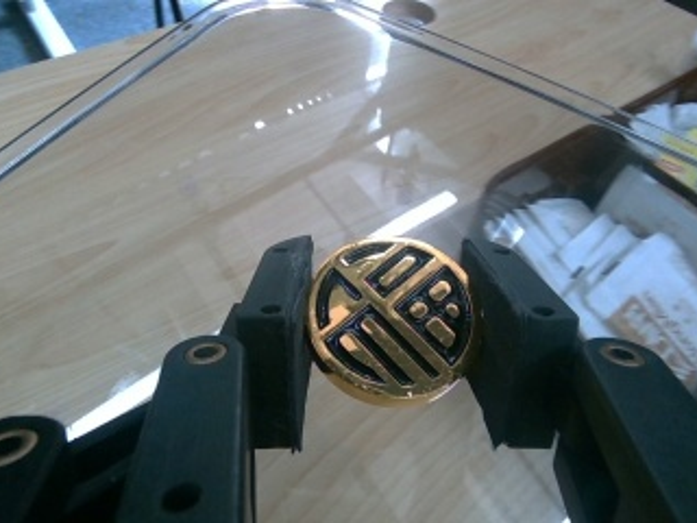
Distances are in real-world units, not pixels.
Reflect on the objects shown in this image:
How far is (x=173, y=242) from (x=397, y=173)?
144 millimetres

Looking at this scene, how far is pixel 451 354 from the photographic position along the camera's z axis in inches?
3.61

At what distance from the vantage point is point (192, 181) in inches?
11.40

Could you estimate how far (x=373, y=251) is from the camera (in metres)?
0.11

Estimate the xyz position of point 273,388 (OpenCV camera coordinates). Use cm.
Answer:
(-1.2, 2.1, 7.7)

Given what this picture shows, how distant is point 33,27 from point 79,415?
5.470 feet

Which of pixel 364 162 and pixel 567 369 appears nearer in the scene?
pixel 567 369

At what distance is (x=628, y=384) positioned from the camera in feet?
0.21

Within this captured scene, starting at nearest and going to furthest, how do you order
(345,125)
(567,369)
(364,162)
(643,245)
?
(567,369), (643,245), (364,162), (345,125)

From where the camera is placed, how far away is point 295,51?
0.38 metres

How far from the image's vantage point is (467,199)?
0.30 metres

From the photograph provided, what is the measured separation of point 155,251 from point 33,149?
0.403ft

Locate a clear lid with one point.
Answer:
(208, 164)

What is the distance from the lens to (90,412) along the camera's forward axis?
20.5 centimetres

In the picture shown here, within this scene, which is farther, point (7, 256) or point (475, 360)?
point (7, 256)

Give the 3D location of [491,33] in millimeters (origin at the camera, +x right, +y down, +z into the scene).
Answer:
(126, -202, 419)

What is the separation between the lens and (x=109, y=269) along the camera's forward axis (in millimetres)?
248

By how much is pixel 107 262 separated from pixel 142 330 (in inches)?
1.90
